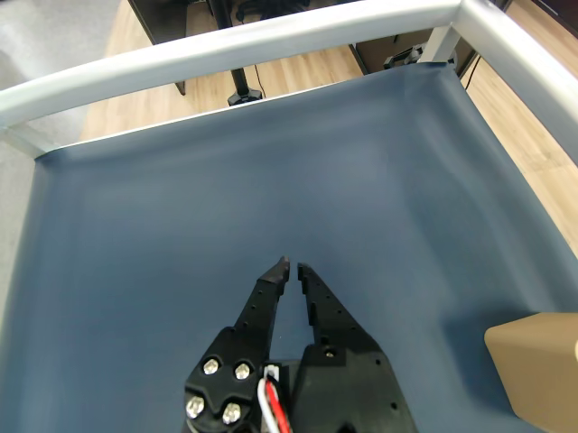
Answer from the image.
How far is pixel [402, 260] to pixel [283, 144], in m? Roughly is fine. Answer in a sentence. Pixel [402, 260] and pixel [283, 144] are 0.22 meters apart.
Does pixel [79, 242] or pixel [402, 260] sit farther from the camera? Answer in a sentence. In this photo, of pixel [79, 242] and pixel [402, 260], the more distant one is pixel [79, 242].
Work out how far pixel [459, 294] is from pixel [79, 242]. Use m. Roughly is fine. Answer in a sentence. Between pixel [459, 294] and pixel [79, 242], the distance is 0.45 meters.
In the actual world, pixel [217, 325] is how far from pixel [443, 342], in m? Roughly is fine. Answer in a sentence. The distance separating pixel [217, 325] and pixel [443, 342] is roughly 0.22 meters.
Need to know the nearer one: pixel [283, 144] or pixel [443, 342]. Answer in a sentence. Of pixel [443, 342] and pixel [283, 144], the one nearer the lens is pixel [443, 342].
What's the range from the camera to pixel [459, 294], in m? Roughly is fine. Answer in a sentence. Pixel [459, 294] lies at roughly 0.22 meters from the camera.
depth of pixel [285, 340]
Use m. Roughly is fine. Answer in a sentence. Looking through the camera, pixel [285, 340] is about 0.22 meters away.
